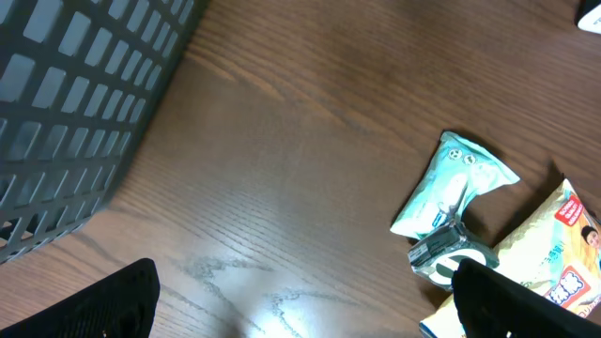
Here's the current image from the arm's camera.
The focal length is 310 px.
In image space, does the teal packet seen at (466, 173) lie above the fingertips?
Yes.
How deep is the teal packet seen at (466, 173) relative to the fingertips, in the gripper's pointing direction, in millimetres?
Along the tool axis, the teal packet seen at (466, 173) sits beyond the tool tip by 207 millimetres.
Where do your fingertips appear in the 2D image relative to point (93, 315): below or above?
In the 2D image, the fingertips are above point (93, 315).
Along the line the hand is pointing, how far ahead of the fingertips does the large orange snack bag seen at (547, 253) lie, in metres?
The along-axis distance from the fingertips to the large orange snack bag seen at (547, 253) works out to 0.155 metres.
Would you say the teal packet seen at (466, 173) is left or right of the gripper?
Relative to my fingers, the teal packet seen at (466, 173) is on my right.
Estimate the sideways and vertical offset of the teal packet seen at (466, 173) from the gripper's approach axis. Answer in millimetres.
Aligning the claw with the teal packet seen at (466, 173) in the gripper's own frame takes 168 millimetres right and 67 millimetres down.
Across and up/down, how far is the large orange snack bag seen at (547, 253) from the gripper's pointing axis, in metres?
To line the gripper up with the large orange snack bag seen at (547, 253) in its own frame, it should move 0.236 metres right and 0.127 metres down.
